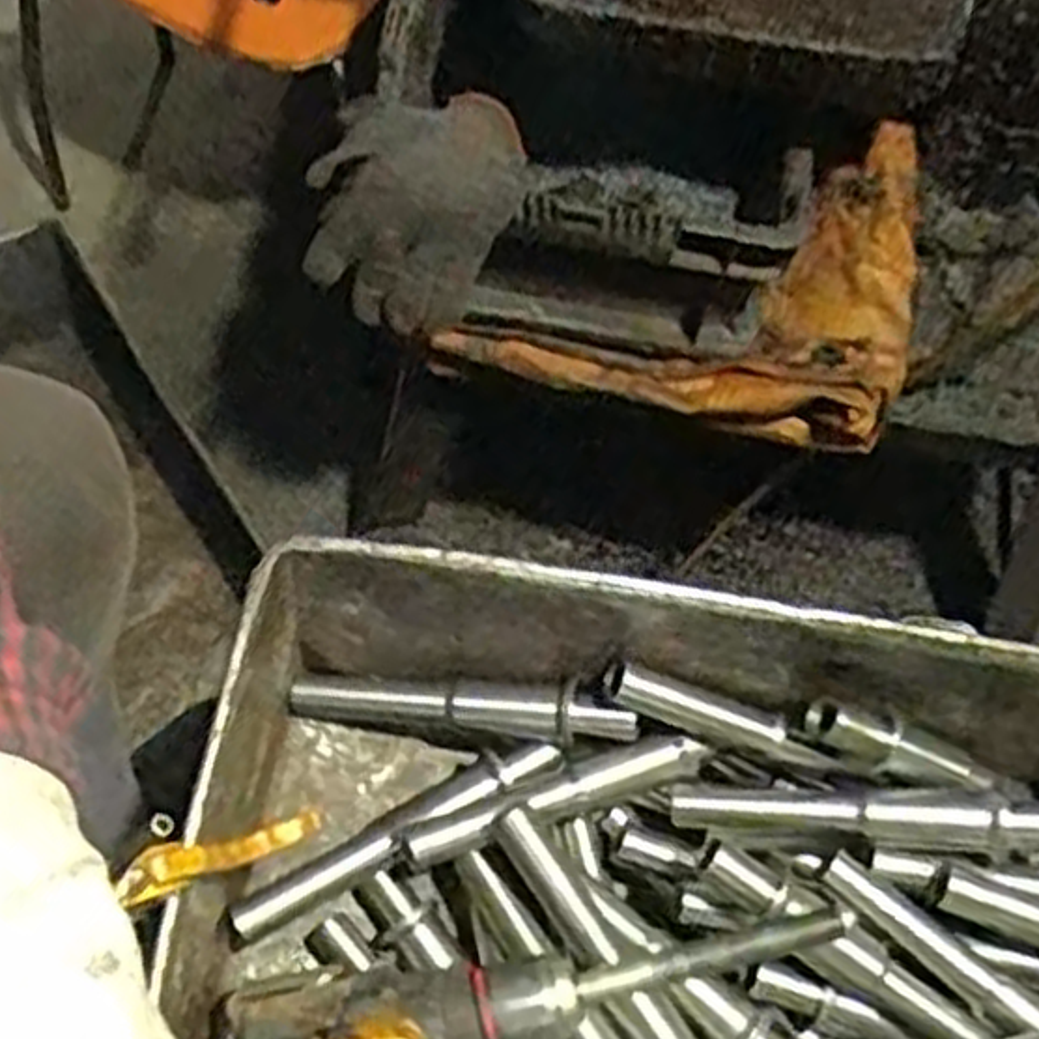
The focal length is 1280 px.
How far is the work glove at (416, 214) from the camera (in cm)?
86.7
